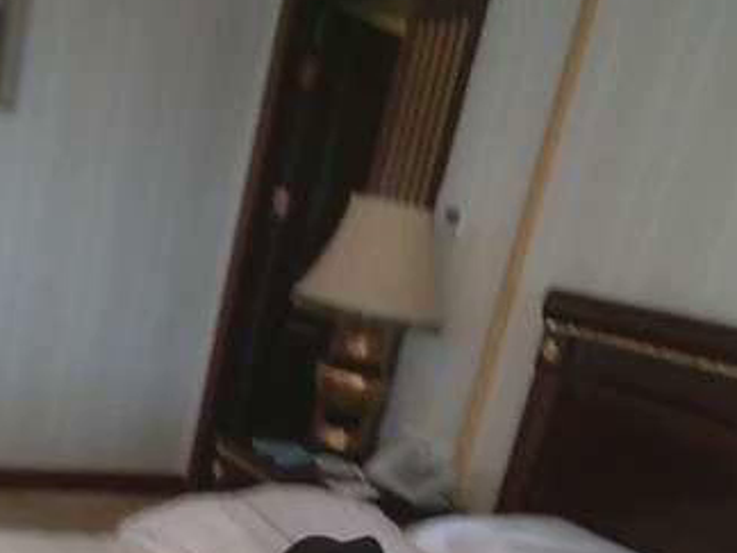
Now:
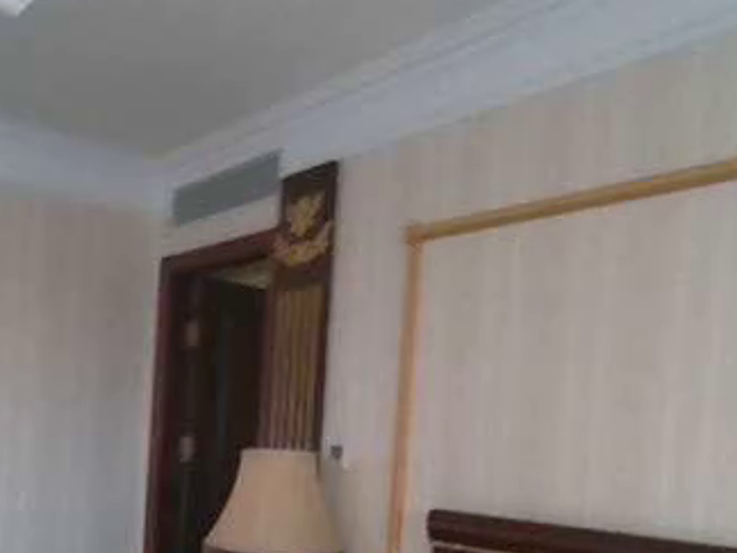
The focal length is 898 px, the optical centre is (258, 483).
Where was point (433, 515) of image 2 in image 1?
[551, 295]
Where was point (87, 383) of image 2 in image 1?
[187, 110]
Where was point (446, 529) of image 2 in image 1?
[565, 310]
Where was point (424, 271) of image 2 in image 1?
[600, 9]
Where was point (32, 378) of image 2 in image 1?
[129, 94]
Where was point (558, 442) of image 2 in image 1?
[719, 225]
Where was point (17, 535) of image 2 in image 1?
[92, 266]
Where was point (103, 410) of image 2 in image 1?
[199, 144]
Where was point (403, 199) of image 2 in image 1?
out of view
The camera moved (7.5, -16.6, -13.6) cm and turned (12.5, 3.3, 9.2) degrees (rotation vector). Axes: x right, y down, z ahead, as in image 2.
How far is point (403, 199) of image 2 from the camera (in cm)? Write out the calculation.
In image 1: out of view, so can't triangulate
Depth by eye ~ 266.0 cm
